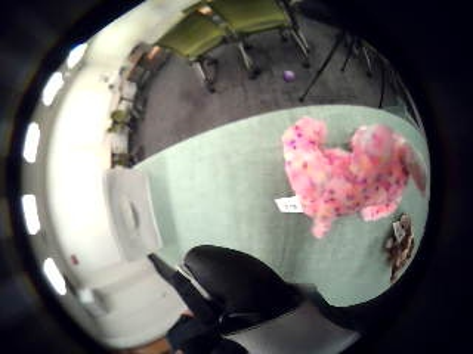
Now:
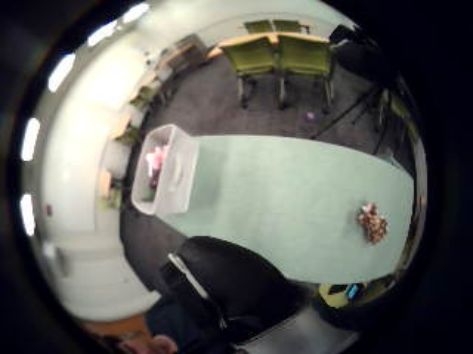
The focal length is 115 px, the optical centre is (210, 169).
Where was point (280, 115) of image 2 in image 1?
[254, 86]
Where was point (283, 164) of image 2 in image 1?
[240, 182]
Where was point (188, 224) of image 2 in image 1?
[168, 259]
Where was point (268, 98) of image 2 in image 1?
[234, 71]
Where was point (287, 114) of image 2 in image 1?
[262, 81]
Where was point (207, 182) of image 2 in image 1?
[165, 216]
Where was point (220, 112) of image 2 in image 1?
[191, 107]
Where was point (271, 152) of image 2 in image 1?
[218, 165]
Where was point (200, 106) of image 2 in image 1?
[171, 109]
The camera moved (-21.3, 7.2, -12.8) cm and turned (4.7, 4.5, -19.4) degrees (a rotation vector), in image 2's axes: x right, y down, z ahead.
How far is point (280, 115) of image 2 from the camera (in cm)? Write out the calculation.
Match in image 1: (254, 86)
Lens distortion: too large to triangulate
Depth ≈ 98.9 cm
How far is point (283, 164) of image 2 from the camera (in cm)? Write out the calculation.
Match in image 1: (240, 182)
Lens distortion: too large to triangulate
Depth ≈ 33.6 cm
